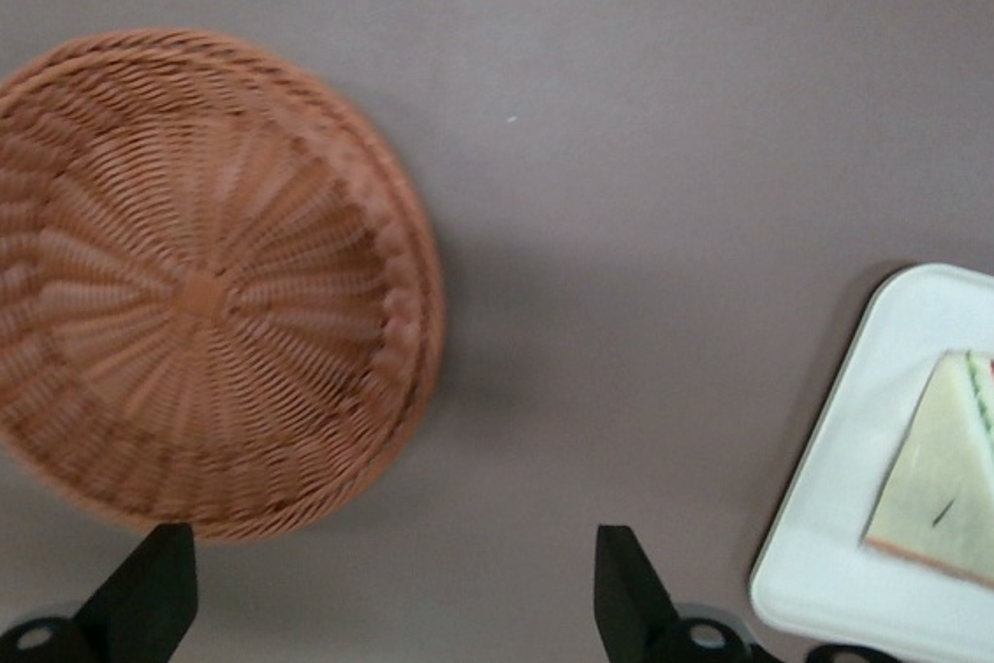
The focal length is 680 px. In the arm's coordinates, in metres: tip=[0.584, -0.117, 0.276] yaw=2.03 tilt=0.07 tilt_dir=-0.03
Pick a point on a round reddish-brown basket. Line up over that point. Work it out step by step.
Round reddish-brown basket: pixel (187, 280)
Going straight down, the gripper lands at: (440, 320)
Offset right in the image: about -0.156 m
Offset up in the image: about 0.016 m
Image right, in the arm's axes = (cos(yaw), sin(yaw)) = (cos(2.03), sin(2.03)) = (-0.443, 0.896)
Image up, in the arm's axes = (-sin(yaw), cos(yaw)) = (-0.896, -0.443)
Move = offset right * image right + offset up * image up = -0.156 * (-0.443, 0.896) + 0.016 * (-0.896, -0.443) = (0.055, -0.147) m
Target = tip + move = (0.584, -0.117) + (0.055, -0.147) = (0.639, -0.264) m
Distance to move = sqrt(0.055^2 + (-0.147)^2) = 0.157 m
Lined up already (within 0.02 m)? 0.157 >= 0.02, so no
